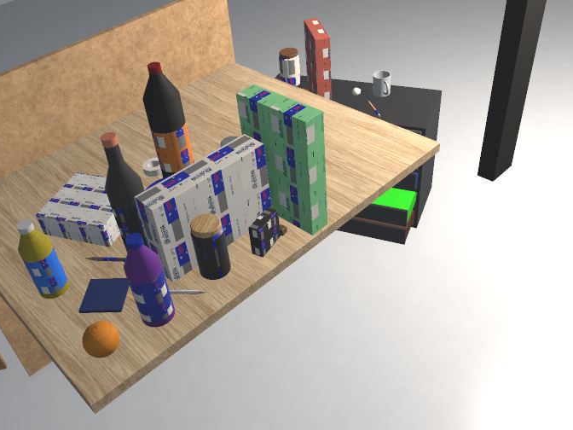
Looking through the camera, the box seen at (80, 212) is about 4 ft away.
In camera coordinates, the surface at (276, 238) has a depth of 4 ft.
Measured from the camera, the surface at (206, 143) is 5 ft away.
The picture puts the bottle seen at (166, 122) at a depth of 4 ft.
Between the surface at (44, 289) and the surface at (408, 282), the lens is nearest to the surface at (44, 289).
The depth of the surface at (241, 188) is 4 ft.
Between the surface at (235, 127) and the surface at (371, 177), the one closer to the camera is the surface at (371, 177).
